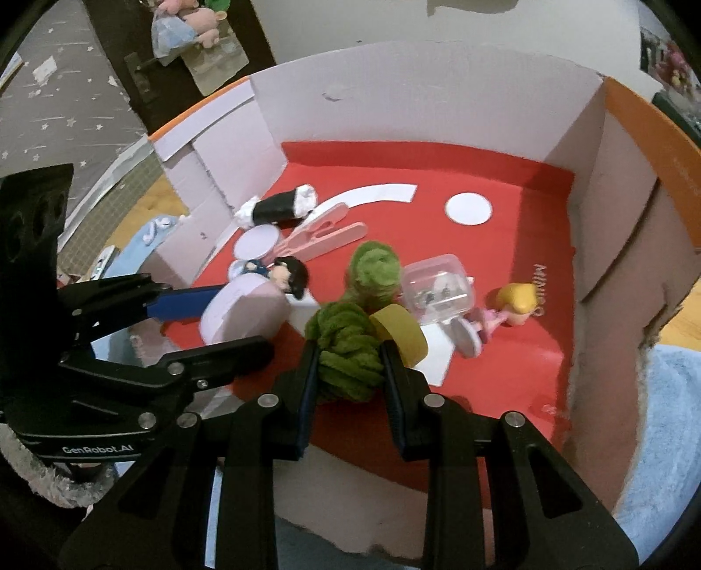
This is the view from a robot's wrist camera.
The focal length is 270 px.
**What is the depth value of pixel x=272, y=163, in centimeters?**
roughly 24.4 cm

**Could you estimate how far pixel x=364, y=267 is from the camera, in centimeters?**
roughly 12.6 cm

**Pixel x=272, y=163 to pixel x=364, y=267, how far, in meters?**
roughly 0.181 m

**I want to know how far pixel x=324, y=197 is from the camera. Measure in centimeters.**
roughly 21.4 cm

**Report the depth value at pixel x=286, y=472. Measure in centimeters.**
roughly 10.2 cm

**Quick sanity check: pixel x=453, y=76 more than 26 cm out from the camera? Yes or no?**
no

